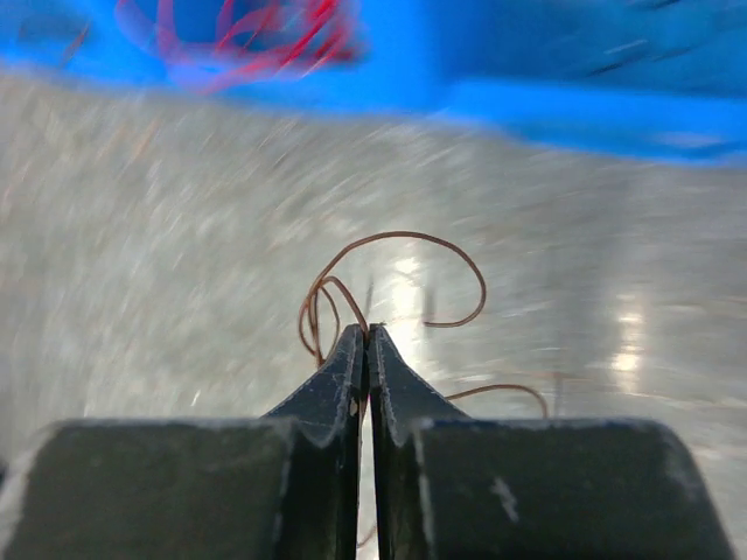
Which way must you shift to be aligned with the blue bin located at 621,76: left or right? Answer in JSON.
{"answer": "right"}
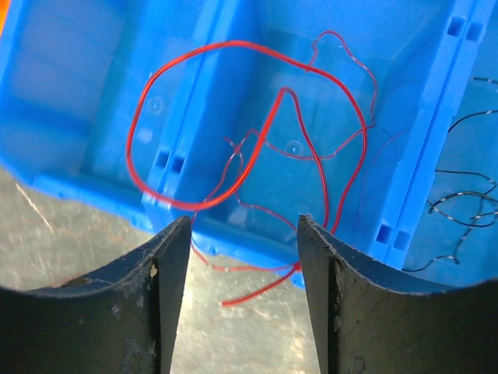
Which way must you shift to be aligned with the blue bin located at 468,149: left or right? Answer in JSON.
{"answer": "right"}
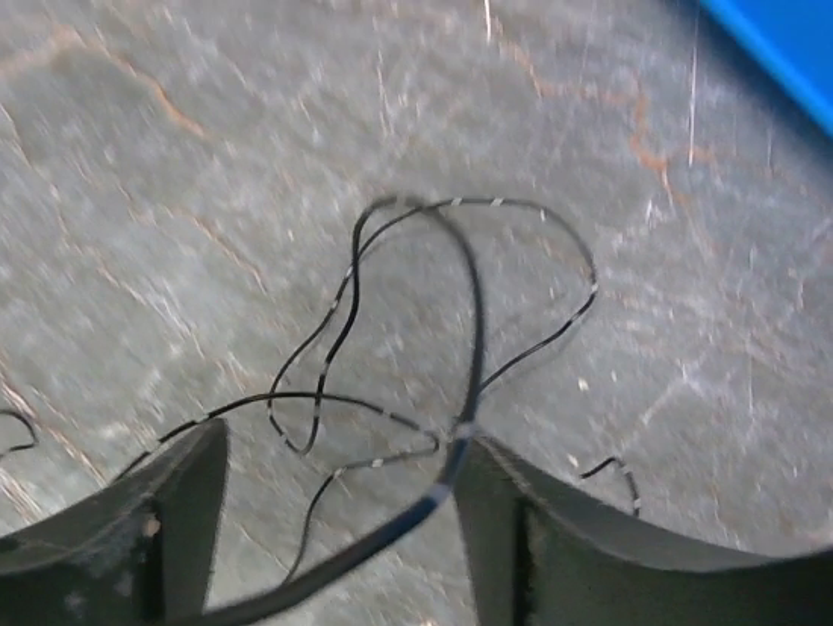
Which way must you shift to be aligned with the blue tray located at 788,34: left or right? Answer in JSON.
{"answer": "right"}
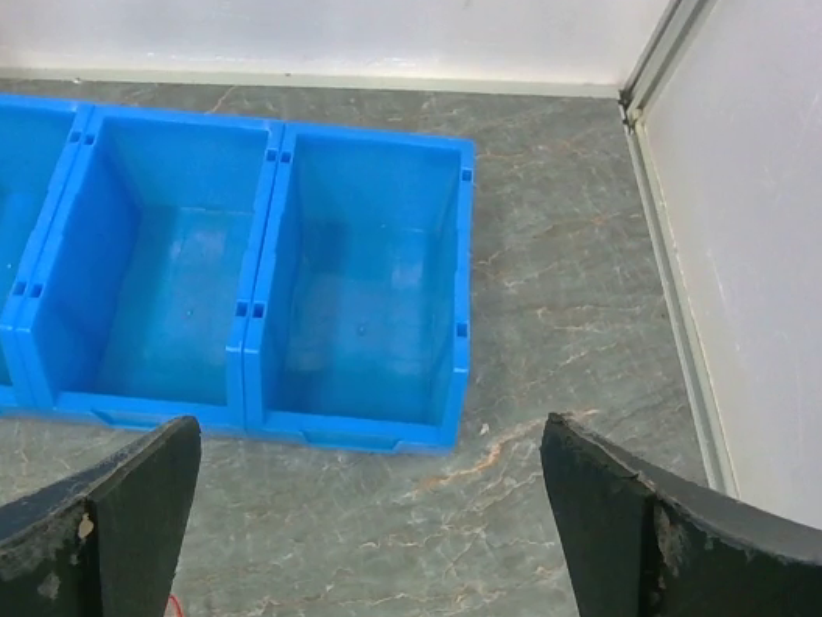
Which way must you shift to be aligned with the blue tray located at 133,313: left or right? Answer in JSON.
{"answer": "left"}
